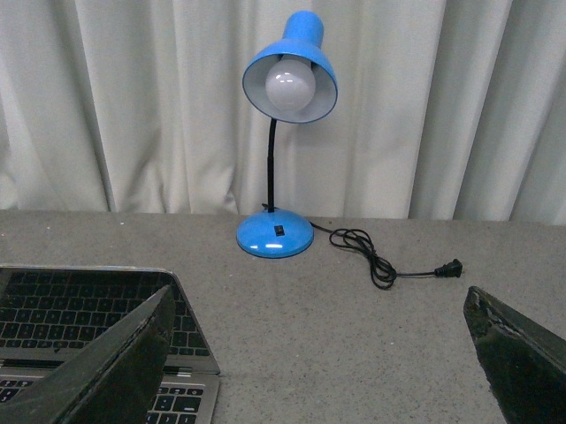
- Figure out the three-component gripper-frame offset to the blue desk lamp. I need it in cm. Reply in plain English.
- 0.2 centimeters left, 0.2 centimeters up and 36.3 centimeters forward in the gripper frame.
